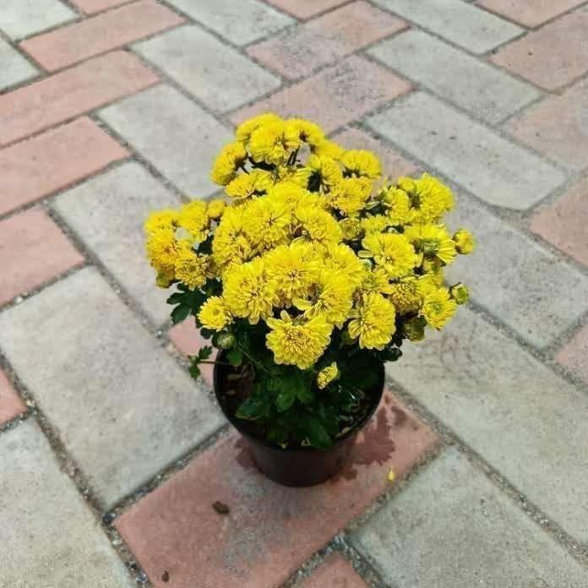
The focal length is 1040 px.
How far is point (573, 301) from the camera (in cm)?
90.2
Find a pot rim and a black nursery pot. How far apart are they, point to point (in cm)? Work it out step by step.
Pot rim: at (305, 448), depth ≈ 71.4 cm
Black nursery pot: at (299, 457), depth ≈ 72.7 cm
Gap in the image plane ≈ 0.9 cm
Depth gap = 72.7 - 71.4 = 1.3 cm
Straight-line distance = √(gap in the image plane² + depth gap²) = √(0.9² + 1.3²) = 1.6 cm
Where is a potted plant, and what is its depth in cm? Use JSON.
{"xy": [305, 285], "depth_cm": 58.5}
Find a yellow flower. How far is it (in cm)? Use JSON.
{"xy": [297, 340], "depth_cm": 57.8}
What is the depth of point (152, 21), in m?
1.207
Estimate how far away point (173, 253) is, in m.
0.627
